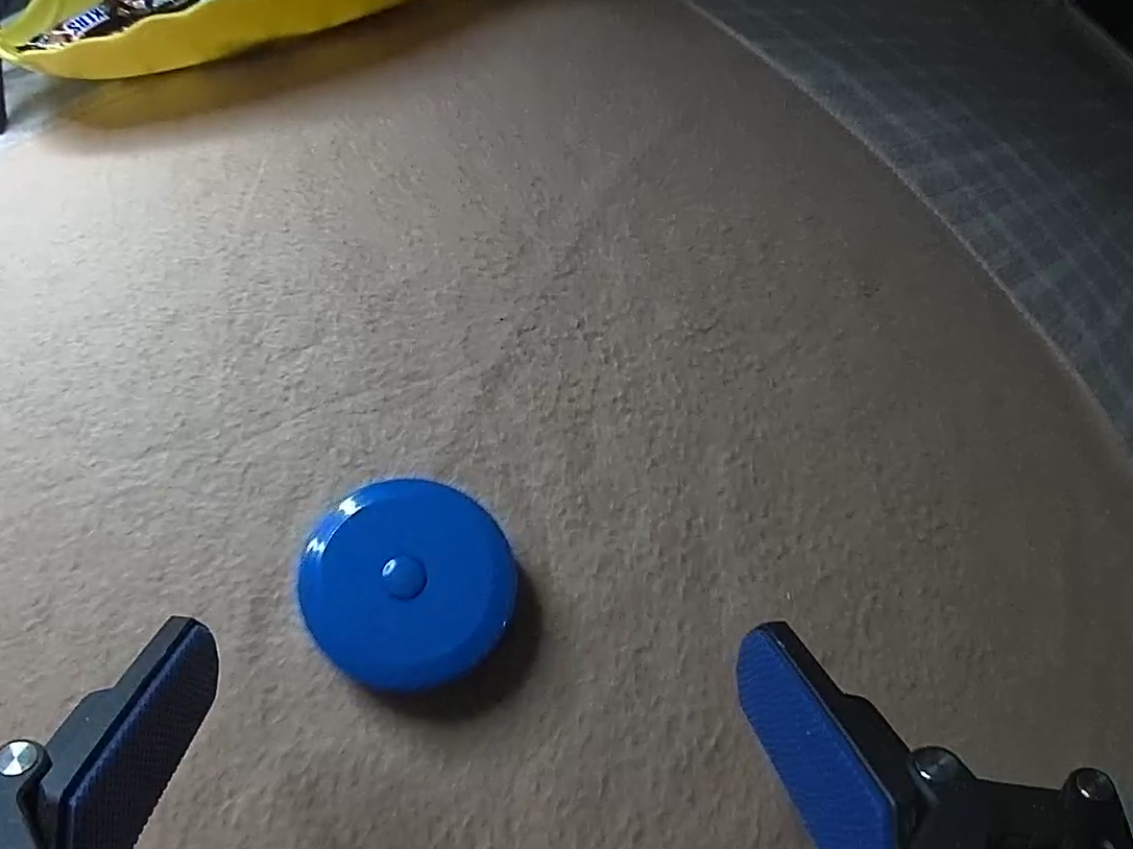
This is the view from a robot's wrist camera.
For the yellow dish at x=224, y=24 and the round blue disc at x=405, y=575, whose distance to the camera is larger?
the yellow dish
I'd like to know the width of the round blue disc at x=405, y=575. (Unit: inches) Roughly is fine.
2 in
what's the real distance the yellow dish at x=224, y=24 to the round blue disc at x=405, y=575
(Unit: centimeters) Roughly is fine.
24 cm
